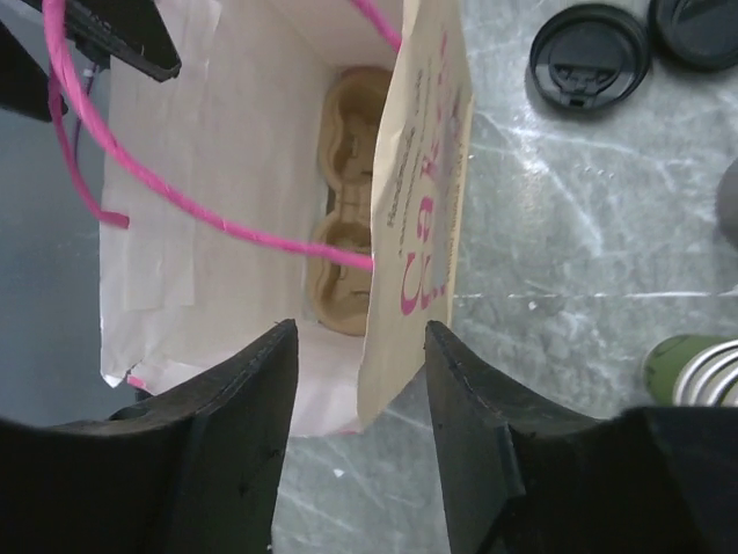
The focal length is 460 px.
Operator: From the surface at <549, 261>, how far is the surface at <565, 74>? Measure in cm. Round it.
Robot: 16 cm.
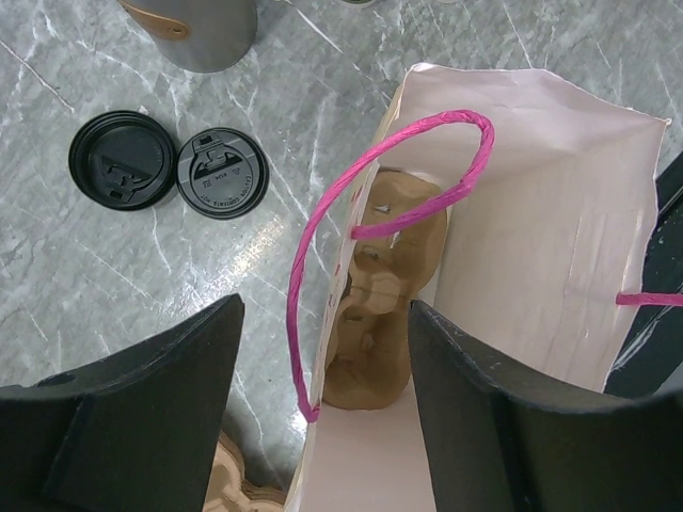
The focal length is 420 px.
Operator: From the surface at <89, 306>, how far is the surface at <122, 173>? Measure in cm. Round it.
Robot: 14 cm.
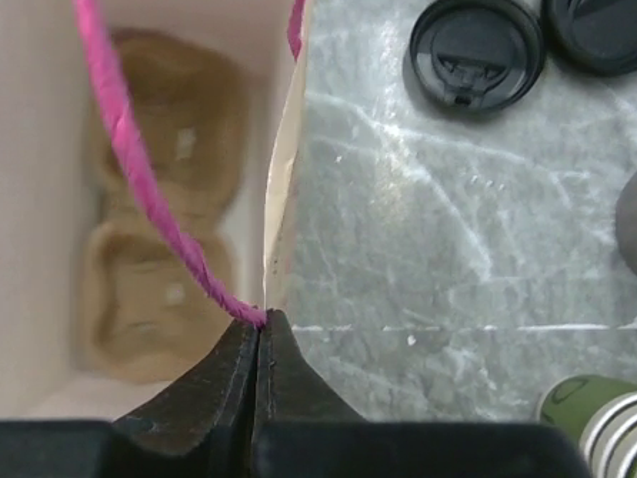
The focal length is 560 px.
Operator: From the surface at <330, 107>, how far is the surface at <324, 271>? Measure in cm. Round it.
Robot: 12 cm.
